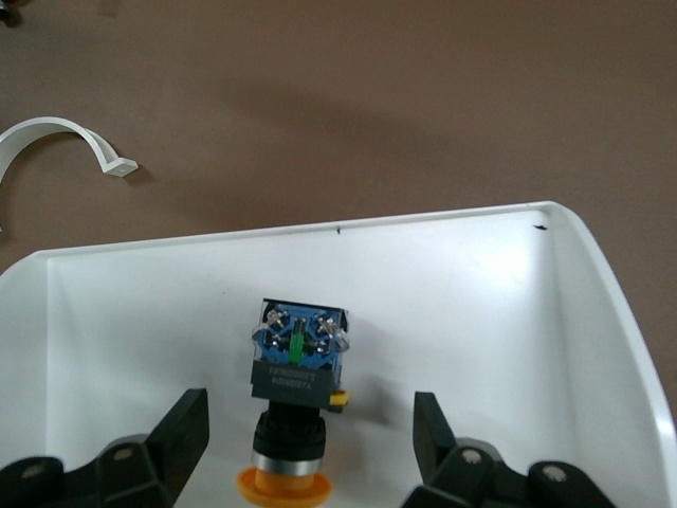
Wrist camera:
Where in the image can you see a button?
(296, 386)
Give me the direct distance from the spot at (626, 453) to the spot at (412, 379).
The distance is about 82 mm.
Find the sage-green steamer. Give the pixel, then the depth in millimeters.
No sage-green steamer in view, so I can't say.
